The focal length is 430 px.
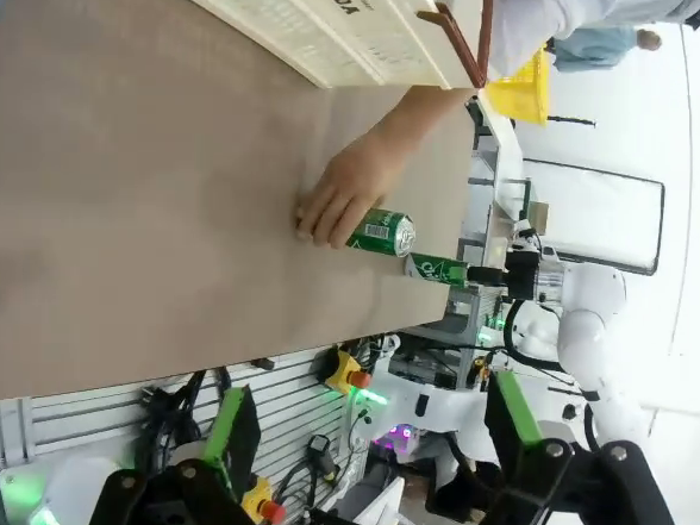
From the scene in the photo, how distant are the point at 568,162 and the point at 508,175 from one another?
1620 millimetres

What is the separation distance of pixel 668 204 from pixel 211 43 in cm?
455.4

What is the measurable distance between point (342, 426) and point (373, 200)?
0.740m

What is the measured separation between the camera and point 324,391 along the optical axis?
3.098ft

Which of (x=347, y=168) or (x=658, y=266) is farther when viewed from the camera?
(x=658, y=266)

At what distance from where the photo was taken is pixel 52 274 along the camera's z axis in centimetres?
26.5

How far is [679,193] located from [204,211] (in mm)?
4606

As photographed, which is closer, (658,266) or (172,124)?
(172,124)

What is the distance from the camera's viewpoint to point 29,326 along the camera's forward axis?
9.85 inches

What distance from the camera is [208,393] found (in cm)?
62.6

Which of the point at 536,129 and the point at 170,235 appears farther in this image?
the point at 536,129

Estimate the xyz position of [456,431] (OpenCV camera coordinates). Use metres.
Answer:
(0.259, 0.408, 0.970)

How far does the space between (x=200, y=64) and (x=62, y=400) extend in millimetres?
397

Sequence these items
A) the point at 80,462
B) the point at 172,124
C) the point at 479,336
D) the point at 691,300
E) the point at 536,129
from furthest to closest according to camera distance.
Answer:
the point at 536,129 → the point at 691,300 → the point at 479,336 → the point at 80,462 → the point at 172,124

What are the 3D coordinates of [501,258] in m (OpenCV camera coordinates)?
(1.068, -0.029, 2.913)

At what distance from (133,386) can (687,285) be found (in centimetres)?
455.8

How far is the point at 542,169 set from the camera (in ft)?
13.687

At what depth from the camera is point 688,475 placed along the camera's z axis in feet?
9.752

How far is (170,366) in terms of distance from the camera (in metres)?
0.384

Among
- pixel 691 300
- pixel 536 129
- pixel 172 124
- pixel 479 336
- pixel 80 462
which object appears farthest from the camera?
pixel 536 129

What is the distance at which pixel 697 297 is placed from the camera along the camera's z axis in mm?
3240

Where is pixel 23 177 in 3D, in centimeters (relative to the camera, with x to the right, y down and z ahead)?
(-22.3, -6.0, 23.2)

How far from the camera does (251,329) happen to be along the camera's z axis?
48.5 centimetres
